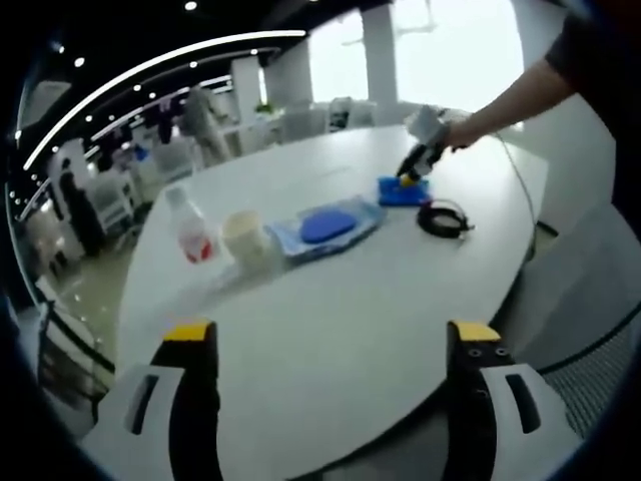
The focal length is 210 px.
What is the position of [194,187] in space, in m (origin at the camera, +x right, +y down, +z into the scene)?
(-0.546, -0.196, 0.727)

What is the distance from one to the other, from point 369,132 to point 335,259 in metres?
1.116

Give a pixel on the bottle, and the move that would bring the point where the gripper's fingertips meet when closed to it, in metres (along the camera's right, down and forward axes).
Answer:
[190,232], offset (-0.180, -0.055, 0.115)

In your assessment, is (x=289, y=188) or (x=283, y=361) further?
(x=289, y=188)

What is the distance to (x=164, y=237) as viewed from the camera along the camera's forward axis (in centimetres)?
44.6

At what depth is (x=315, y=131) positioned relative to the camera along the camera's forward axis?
186.1cm

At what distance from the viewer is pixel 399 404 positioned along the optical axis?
156 millimetres

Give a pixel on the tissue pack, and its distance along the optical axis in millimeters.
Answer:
(399, 192), 467 millimeters

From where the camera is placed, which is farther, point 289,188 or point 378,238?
point 289,188

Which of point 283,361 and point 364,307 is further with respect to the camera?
point 364,307

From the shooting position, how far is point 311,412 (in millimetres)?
159

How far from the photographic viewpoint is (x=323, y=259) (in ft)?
1.125

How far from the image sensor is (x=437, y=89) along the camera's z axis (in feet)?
6.112

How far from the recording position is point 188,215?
235 millimetres

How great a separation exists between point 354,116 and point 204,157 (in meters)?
1.895

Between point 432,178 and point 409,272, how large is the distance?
1.309ft

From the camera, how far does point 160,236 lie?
1.482 feet

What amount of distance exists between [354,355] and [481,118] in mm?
444

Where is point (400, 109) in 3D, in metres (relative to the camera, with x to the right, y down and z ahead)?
(0.982, -1.741, 2.446)
